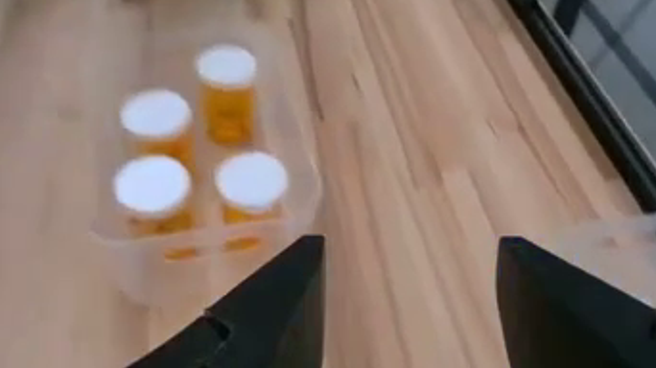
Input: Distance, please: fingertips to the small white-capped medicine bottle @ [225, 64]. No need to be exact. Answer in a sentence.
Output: The Euclidean distance from the gripper fingertips to the small white-capped medicine bottle @ [225, 64] is 382 millimeters.
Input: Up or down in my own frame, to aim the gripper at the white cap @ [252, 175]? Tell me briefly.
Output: Shift down.
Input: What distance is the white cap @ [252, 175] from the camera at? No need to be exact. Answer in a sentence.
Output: From the lens, the white cap @ [252, 175] is about 391 millimeters away.
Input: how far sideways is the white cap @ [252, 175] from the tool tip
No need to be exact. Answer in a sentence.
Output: For the fingers to line up with the white cap @ [252, 175], the hand should shift 79 millimeters to the left.
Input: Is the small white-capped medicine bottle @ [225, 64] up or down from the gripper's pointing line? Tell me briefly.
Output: The gripper should go down.
